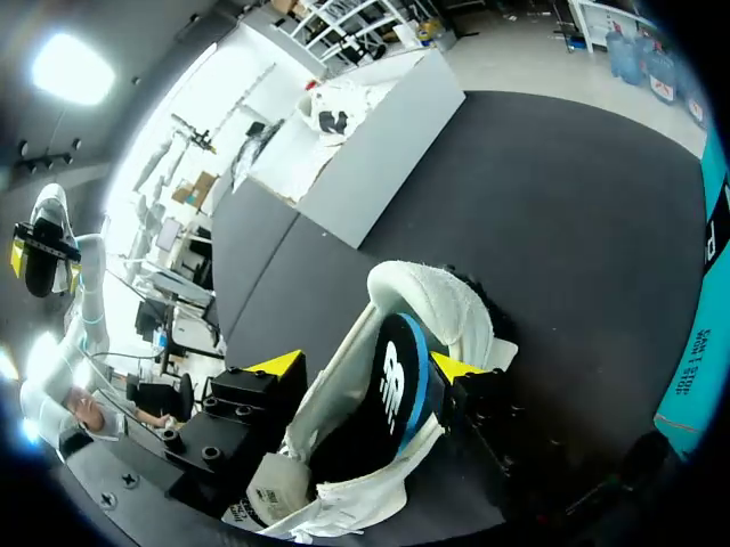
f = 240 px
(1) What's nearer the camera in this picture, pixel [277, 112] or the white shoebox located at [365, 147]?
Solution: Of pixel [277, 112] and the white shoebox located at [365, 147], the camera is closer to the white shoebox located at [365, 147].
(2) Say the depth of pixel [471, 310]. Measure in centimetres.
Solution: The distance between the lens and pixel [471, 310] is 10.7 centimetres.
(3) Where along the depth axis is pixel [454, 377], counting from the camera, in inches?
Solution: The depth of pixel [454, 377] is 3.1 inches.
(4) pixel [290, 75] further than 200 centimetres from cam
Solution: yes
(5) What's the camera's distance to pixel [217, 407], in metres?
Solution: Relative to the camera, pixel [217, 407] sits at a depth of 0.062 metres.
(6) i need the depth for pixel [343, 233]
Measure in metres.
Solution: Pixel [343, 233] is at a depth of 0.276 metres.
